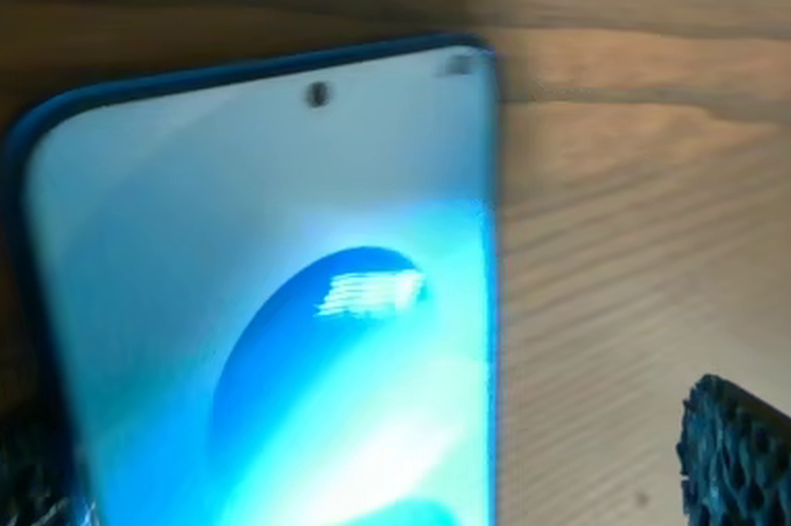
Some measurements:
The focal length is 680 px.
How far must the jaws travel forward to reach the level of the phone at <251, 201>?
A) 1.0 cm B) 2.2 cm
A
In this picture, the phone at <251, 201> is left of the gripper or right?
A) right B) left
B
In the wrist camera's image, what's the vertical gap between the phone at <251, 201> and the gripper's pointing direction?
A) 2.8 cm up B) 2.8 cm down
A
